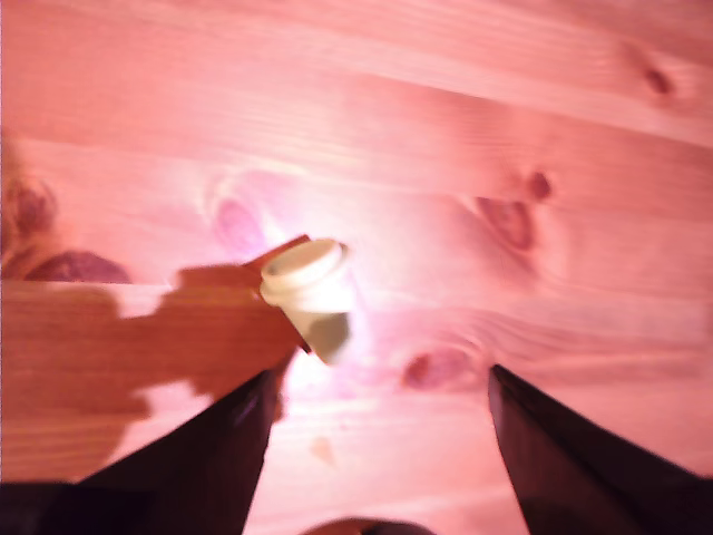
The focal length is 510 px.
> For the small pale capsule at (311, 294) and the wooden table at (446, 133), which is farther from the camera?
wooden table
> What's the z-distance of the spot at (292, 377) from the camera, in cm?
20.5
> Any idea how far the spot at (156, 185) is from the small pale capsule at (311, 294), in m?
0.069
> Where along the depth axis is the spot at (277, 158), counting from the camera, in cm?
20.2
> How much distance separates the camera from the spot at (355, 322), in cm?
21.6
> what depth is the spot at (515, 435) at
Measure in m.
0.111
